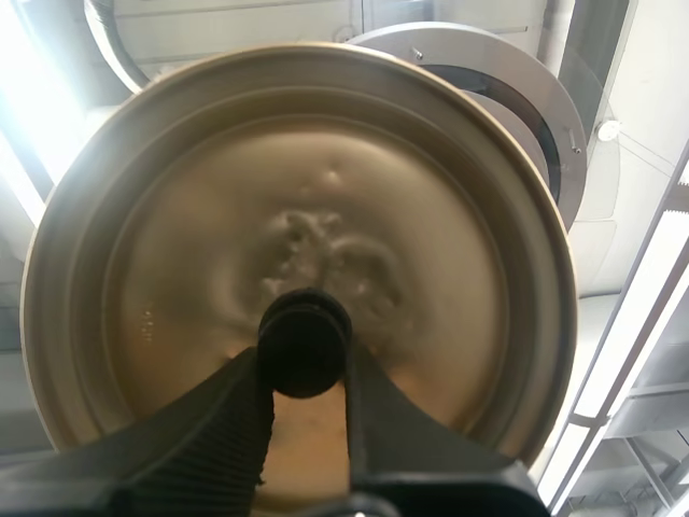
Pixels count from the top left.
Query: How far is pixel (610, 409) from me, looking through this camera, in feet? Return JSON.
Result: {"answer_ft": 5.7}
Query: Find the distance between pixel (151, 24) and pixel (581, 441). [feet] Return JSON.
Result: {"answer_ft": 7.8}
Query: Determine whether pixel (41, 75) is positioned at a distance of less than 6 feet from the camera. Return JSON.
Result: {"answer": true}
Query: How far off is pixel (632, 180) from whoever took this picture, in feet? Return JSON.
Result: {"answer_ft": 5.4}
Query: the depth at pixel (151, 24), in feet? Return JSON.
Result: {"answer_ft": 4.3}
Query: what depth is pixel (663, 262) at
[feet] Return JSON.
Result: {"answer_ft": 4.1}
